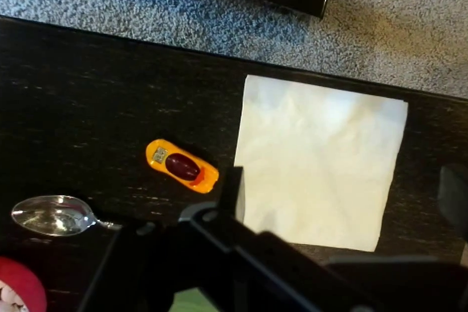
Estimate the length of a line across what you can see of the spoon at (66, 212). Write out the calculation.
True size ≈ 4.1 cm
Edges: (66, 195), (66, 236)
Apparent size = 236 - 195 = 41 px
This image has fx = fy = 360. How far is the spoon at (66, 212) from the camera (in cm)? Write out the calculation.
Distance from the camera = focal length × true size / apparent size = 360 × 4.1 / 41 = 36.0 cm
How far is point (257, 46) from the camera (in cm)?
78.7
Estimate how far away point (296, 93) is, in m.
0.36
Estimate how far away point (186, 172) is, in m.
0.35
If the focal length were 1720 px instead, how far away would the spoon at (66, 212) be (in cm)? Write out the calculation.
Distance from the camera = focal length × true size / apparent size = 1720 × 4.1 / 41 = 172.0 cm
